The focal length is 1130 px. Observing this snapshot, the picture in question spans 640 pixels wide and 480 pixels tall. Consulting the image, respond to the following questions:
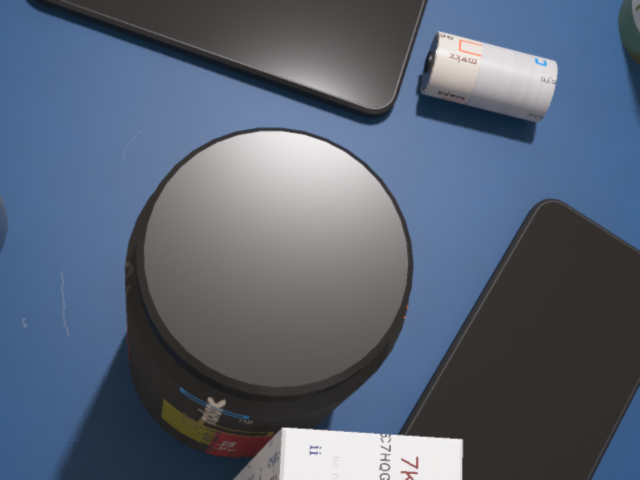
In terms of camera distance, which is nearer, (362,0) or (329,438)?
(329,438)

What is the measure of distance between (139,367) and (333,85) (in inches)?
6.26

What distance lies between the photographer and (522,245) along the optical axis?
45.1cm

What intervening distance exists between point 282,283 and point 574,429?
18.1cm

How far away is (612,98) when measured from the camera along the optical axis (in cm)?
48.6

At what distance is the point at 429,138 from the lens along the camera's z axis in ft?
1.533

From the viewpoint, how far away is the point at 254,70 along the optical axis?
45.6 cm

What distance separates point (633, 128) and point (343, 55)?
12.9 cm

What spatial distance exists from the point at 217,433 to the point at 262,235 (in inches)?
3.24

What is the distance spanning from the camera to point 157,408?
1.247 feet

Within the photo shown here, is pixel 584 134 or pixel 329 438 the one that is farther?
pixel 584 134

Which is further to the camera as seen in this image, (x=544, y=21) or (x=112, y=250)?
(x=544, y=21)

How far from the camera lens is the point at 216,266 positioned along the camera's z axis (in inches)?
11.77

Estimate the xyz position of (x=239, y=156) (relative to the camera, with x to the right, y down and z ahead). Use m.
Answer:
(-0.022, -0.023, 0.309)

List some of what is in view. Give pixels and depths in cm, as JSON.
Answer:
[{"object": "jar", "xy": [262, 288], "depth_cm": 29.9}]

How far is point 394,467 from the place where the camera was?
247 millimetres

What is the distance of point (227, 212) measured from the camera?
30.4cm

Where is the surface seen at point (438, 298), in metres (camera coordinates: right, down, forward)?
(0.047, 0.023, 0.448)
